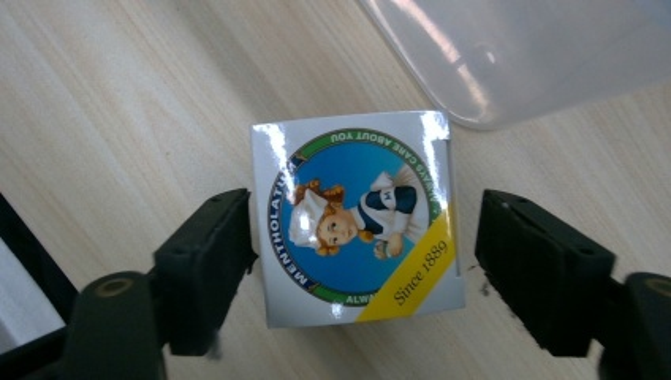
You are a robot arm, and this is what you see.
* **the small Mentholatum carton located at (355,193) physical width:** 4.2 cm
